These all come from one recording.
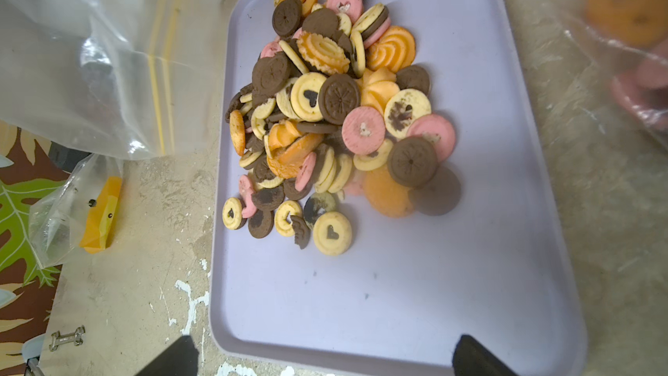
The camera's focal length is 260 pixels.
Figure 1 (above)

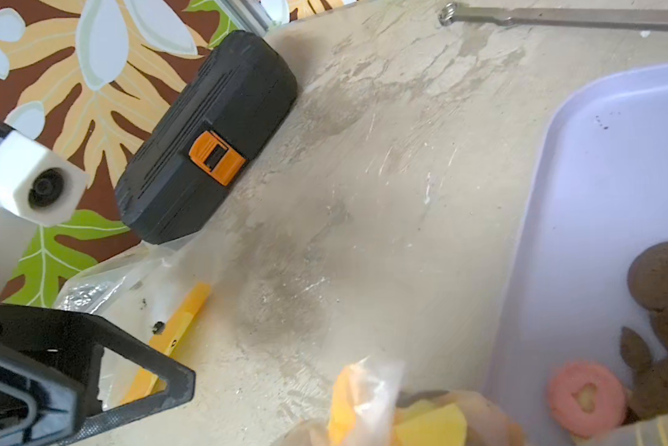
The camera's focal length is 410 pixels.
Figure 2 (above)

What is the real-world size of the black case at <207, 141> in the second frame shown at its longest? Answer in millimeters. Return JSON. {"result_mm": 235}
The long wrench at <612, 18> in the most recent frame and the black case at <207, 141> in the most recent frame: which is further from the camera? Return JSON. {"result": "black case"}
